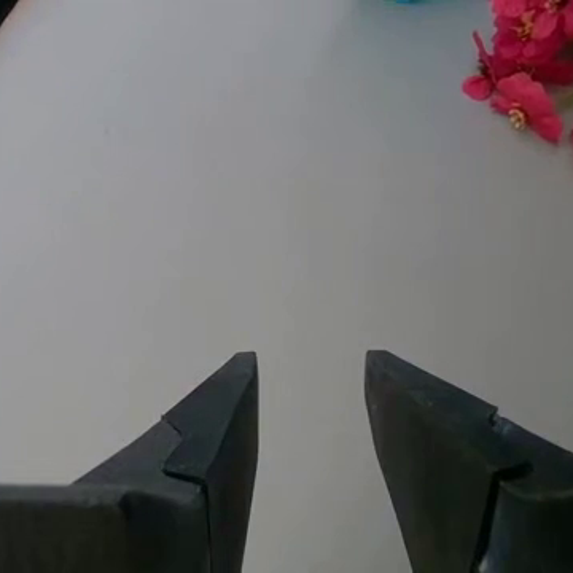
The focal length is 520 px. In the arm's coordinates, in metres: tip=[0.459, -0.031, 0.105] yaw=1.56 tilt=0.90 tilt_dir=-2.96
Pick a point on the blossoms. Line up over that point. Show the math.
Blossoms: at (551, 64)
Where the gripper would land: (353, 477)
Error right in the picture ≈ 0.110 m
Error up in the picture ≈ 0.171 m
Picture right, in the arm's axes = (cos(yaw), sin(yaw)) = (cos(1.56), sin(1.56)) = (0.011, 1.000)
Picture up, in the arm's axes = (-sin(yaw), cos(yaw)) = (-1.000, 0.011)
Move = error right * picture right + error up * picture up = 0.110 * (0.011, 1.000) + 0.171 * (-1.000, 0.011) = (-0.170, 0.112) m
Goal = tip + move = (0.459, -0.031) + (-0.170, 0.112) = (0.289, 0.081) m
Distance to move = sqrt((-0.170)^2 + 0.112^2) = 0.204 m
Lined up before the move (within 0.02 m)? 0.204 >= 0.02, so no
